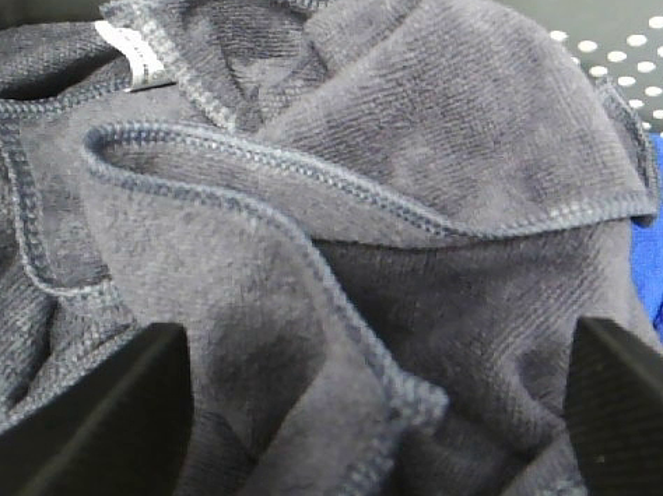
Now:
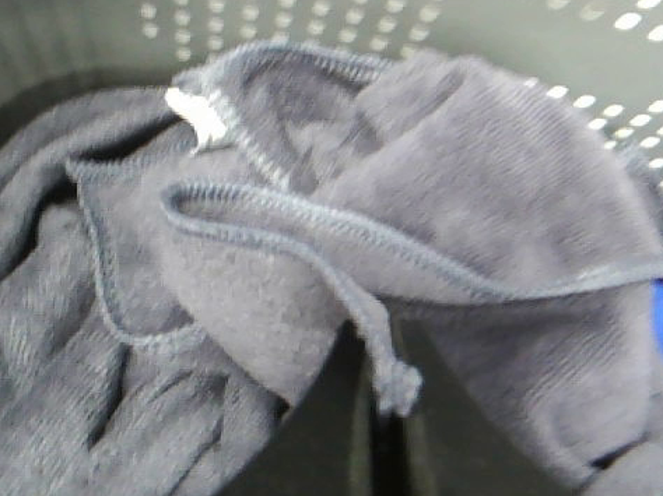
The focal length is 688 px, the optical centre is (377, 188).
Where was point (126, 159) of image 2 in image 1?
[53, 98]
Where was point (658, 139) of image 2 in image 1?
[634, 78]
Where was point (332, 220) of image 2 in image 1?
[277, 160]
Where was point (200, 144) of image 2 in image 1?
[135, 81]
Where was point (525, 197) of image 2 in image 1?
[492, 130]
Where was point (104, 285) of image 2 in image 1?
[24, 234]
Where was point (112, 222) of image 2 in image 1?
[35, 166]
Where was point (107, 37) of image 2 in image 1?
out of view
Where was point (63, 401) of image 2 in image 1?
out of view
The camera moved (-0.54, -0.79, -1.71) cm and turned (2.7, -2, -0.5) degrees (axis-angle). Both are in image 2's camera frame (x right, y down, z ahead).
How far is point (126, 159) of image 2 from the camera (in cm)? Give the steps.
Match in image 1: (53, 98)
Lens distortion: small
Without the rotation = (53, 98) rotated by (-2.7, 2, 0.5) degrees = (84, 129)
Parallax in x = 84 − 126 = -42 px
Pixels from centre = 84 − 377 = -293 px
Depth = (focal length × move right − pixels from centre × move ahead) ÷ parallax = (688 × (-0.54) − (-293) × (-1.71)) ÷ (-42) = (-371.52 − 501.03) ÷ (-42) = -872.55 ÷ (-42) = 20.8 cm
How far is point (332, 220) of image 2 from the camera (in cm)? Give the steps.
Match in image 1: (277, 160)
Lens distortion: small
Without the rotation = (277, 160) rotated by (-2.7, 2, 0.5) degrees = (302, 192)
Parallax in x = 302 − 332 = -30 px
Pixels from centre = 302 − 377 = -75 px
Depth = (focal length × move right − pixels from centre × move ahead) ÷ parallax = (688 × (-0.54) − (-75) × (-1.71)) ÷ (-30) = (-371.52 − 128.25) ÷ (-30) = -499.77 ÷ (-30) = 16.7 cm
